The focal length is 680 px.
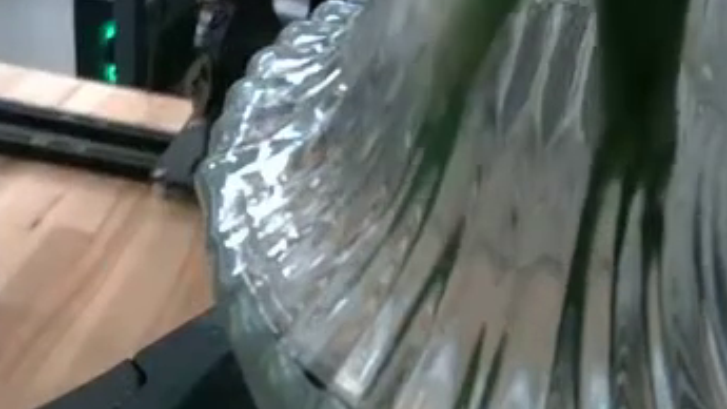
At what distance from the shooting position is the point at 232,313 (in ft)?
0.228

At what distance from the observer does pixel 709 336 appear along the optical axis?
5.8 centimetres

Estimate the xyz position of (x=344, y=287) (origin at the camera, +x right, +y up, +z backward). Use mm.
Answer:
(-2, -8, -64)

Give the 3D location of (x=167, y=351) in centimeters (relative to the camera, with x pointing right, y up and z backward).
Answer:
(-2.2, -1.6, -7.9)

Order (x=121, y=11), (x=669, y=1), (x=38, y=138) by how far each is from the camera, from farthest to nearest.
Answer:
1. (x=121, y=11)
2. (x=38, y=138)
3. (x=669, y=1)

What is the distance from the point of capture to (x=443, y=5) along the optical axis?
0.195 feet

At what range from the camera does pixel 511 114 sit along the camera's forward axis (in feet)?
0.193

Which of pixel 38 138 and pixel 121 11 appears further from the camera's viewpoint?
pixel 121 11

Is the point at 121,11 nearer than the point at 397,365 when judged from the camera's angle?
No

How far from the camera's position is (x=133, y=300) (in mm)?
557

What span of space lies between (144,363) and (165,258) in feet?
1.799

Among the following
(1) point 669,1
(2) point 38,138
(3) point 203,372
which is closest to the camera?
(1) point 669,1

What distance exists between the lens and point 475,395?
2.31 inches

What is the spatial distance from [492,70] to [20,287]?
56.5cm

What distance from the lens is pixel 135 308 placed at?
1.800ft

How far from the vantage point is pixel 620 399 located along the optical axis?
5.7 centimetres

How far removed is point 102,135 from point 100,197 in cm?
8.8

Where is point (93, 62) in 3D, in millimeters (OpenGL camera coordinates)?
(-778, 416, -2065)

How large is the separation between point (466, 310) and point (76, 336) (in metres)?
0.513

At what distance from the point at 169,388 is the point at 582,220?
0.043m

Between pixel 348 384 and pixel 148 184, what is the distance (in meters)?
0.663

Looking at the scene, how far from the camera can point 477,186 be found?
60 mm
